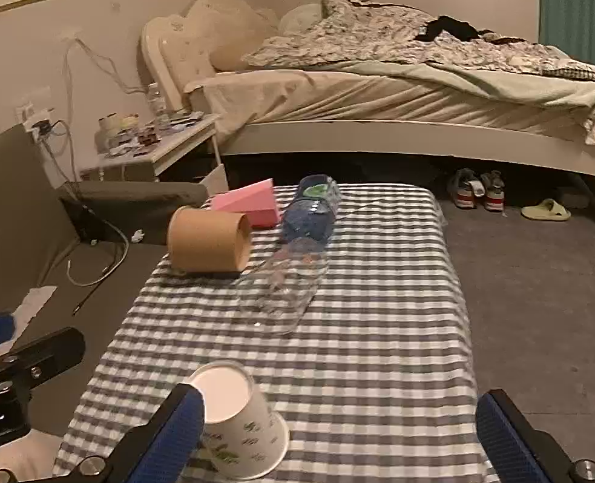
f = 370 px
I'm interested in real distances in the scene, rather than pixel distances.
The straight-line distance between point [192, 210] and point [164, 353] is 182 mm.
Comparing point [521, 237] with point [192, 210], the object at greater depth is point [521, 237].
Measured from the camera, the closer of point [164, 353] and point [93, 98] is point [164, 353].
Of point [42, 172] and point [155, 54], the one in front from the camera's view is point [42, 172].
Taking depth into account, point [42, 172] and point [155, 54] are 782 mm apart.
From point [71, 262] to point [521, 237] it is 1606 mm.
